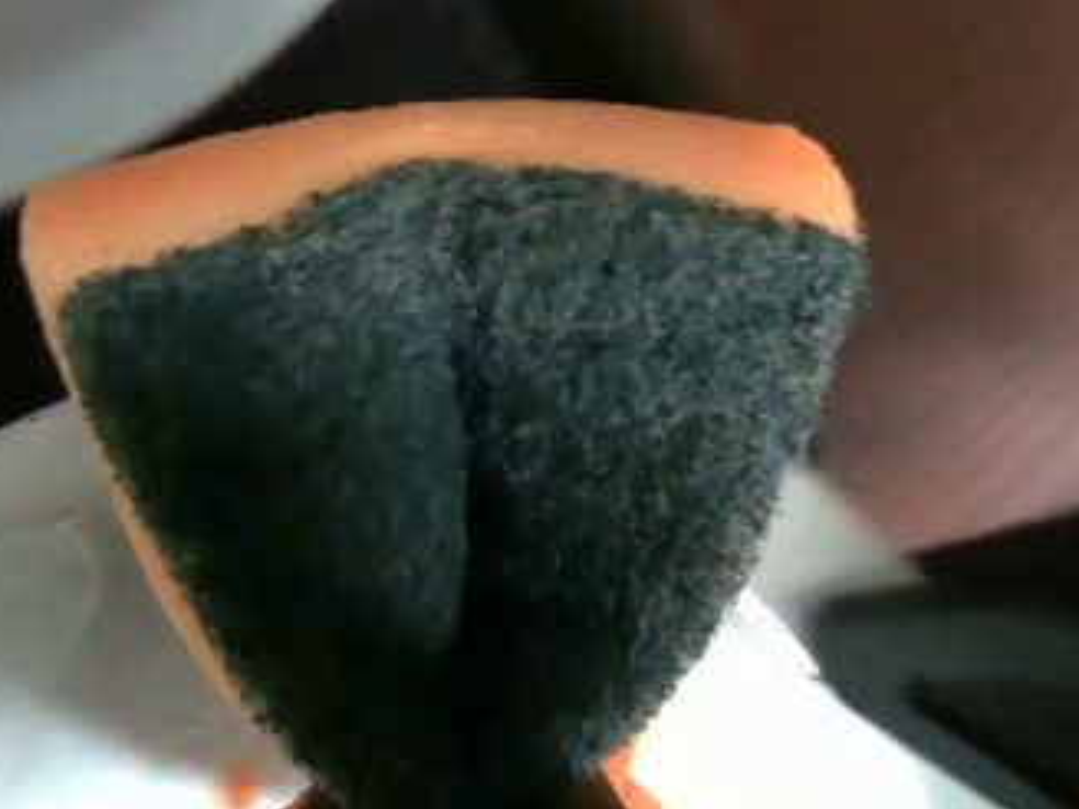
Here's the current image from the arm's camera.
the green-and-orange sponge measured width (cm) = 4.7
camera depth of the green-and-orange sponge (cm) = 6.7
